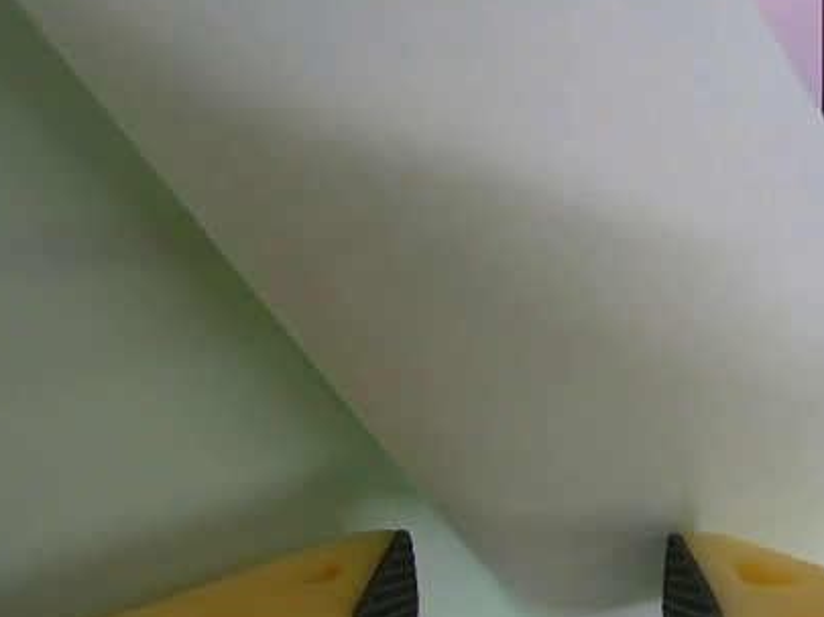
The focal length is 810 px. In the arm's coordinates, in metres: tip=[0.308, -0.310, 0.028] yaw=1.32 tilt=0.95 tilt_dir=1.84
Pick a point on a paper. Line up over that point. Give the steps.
Paper: pixel (430, 37)
Spot straight below the gripper: (522, 563)
Offset right in the picture ≈ -0.015 m
Offset up in the picture ≈ 0.059 m
Picture right, in the arm's axes = (cos(yaw), sin(yaw)) = (cos(1.32), sin(1.32)) = (0.248, 0.969)
Picture up, in the arm's axes = (-sin(yaw), cos(yaw)) = (-0.969, 0.248)
Move = offset right · picture right + offset up · picture up = -0.015 · (0.248, 0.969) + 0.059 · (-0.969, 0.248) = (-0.061, 0.000) m
New position = tip + move = (0.308, -0.310) + (-0.061, 0.000) = (0.247, -0.310) m
Length of the move = √((-0.061)² + 0.000²) = 0.061 m
Lined up before moving (within 0.02 m)? 0.061 ≥ 0.02, so no
